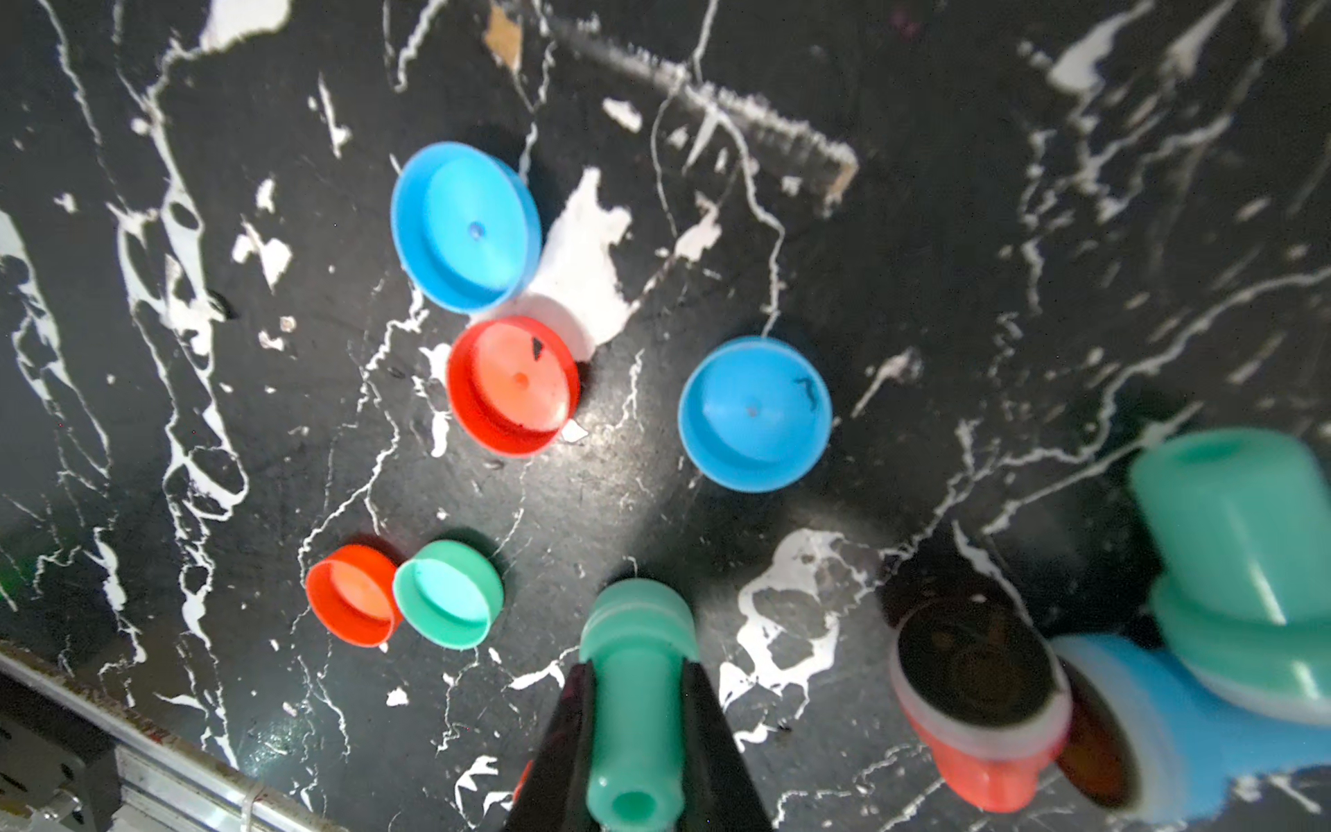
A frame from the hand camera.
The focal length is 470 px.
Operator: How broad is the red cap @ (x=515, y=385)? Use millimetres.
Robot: That'd be about 26 millimetres.
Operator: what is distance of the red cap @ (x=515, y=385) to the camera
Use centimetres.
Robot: That's 9.7 centimetres.
